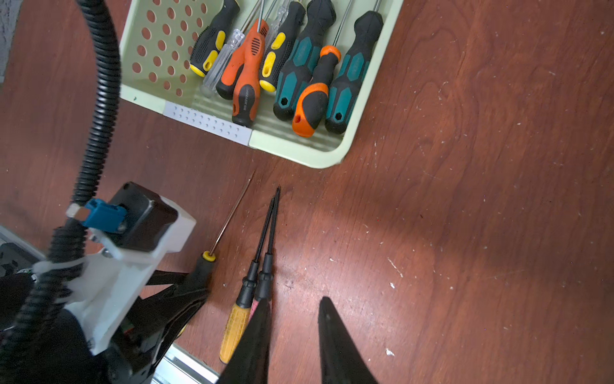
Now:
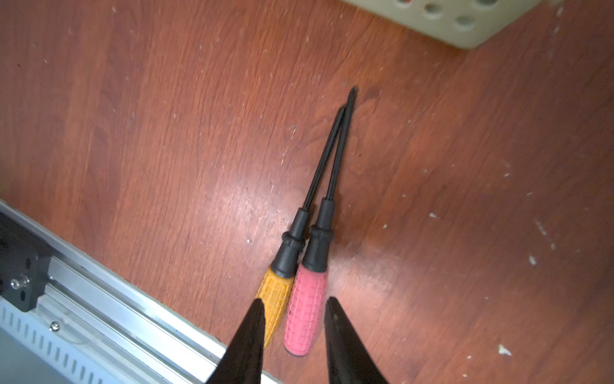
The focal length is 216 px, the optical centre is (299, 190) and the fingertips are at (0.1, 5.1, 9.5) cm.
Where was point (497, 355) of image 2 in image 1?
[386, 356]
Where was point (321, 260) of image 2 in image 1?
[267, 294]
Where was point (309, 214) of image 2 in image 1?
[258, 264]
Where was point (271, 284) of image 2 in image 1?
[235, 313]
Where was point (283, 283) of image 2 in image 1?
[242, 311]
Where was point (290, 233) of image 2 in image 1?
[247, 278]
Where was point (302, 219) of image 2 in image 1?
[255, 267]
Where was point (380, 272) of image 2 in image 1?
[306, 300]
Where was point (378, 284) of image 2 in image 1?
[306, 309]
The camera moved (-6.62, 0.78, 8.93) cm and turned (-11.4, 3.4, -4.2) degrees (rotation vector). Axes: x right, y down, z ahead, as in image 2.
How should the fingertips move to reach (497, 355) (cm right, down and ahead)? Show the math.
Match in image 1: (386, 356)
Lens distortion: small
Without the rotation = (386, 356) rotated by (11.4, -3.4, 4.2) degrees = (353, 298)
Disparity in x = 353 - 497 = -144 px
Pixels from centre = 353 - 299 = 54 px
Depth = (focal length * move right - pixels from centre * move ahead) / disparity = (216 * (-6.62) - 54 * 8.93) / (-144) = (-1429.92 - 482.22) / (-144) = -1912.14 / (-144) = 13.3 cm
Right of the camera ≈ 12.3 cm
Down from the camera ≈ 9.5 cm
Offset = (right, down, depth) - fingertips = (12.3, 9.5, 13.3) - (0.1, 5.1, 9.5) = (12.2, 4.4, 3.8) cm
Between the fingers? no
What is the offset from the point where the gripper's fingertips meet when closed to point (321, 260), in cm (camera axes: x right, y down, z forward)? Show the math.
Match in image 1: (267, 294)
Lens distortion: small
Without the rotation = (267, 294) rotated by (11.4, -3.4, 4.2) degrees = (251, 243)
Disparity in x = 251 - 321 = -70 px
Pixels from centre = 251 - 299 = -48 px
Depth = (focal length * move right - pixels from centre * move ahead) / disparity = (216 * (-6.62) - (-48) * 8.93) / (-70) = (-1429.92 - (-428.64)) / (-70) = -1001.28 / (-70) = 14.3 cm
Right of the camera ≈ 1.5 cm
Down from the camera ≈ 4.4 cm
Offset = (right, down, depth) - fingertips = (1.5, 4.4, 14.3) - (0.1, 5.1, 9.5) = (1.4, -0.7, 4.8) cm
Between the fingers? no
